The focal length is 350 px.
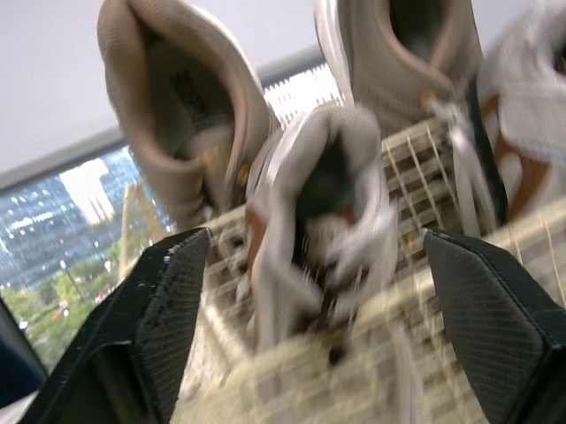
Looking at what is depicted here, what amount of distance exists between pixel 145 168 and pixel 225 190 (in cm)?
4.0

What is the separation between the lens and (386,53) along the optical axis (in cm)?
17.7

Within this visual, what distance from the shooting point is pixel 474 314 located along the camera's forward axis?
3.03 inches

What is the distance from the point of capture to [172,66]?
0.176m

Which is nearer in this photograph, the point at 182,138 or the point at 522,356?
the point at 522,356

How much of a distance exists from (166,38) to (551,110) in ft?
0.559

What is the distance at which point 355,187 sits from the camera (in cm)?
12.7

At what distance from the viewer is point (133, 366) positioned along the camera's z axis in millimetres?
59

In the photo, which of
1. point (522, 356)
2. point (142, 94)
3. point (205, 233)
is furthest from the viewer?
point (142, 94)

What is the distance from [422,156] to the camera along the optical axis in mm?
191

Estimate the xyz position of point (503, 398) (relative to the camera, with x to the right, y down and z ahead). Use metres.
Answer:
(0.043, 0.037, 0.067)

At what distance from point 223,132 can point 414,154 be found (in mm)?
105

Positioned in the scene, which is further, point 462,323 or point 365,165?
point 365,165

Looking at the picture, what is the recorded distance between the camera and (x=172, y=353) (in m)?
0.072

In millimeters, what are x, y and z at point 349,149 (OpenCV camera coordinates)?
(24, -22, 125)

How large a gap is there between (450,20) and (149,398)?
224mm

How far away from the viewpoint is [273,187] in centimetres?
11.9

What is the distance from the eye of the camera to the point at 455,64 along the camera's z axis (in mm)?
188

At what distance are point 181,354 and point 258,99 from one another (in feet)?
0.475

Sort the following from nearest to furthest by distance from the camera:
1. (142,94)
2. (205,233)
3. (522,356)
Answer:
(522,356) → (205,233) → (142,94)

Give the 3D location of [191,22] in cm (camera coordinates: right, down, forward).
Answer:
(-4.4, -9.2, 16.7)

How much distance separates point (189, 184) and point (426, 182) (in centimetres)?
13.0
